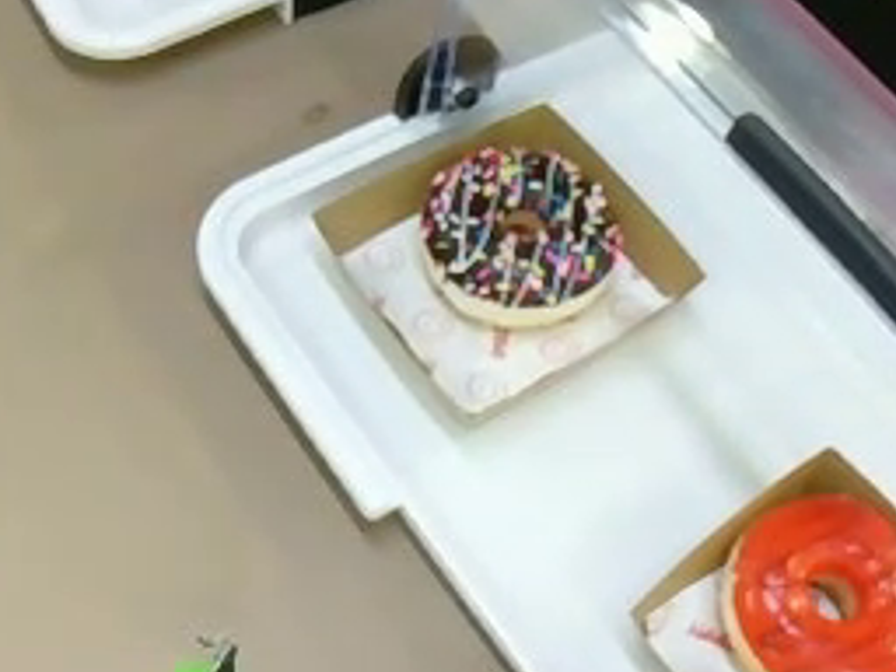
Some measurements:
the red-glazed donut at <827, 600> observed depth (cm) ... 53
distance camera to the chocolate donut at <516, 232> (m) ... 0.59
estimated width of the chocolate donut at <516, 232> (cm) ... 9
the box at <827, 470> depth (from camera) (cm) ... 56
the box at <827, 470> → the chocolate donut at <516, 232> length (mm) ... 179
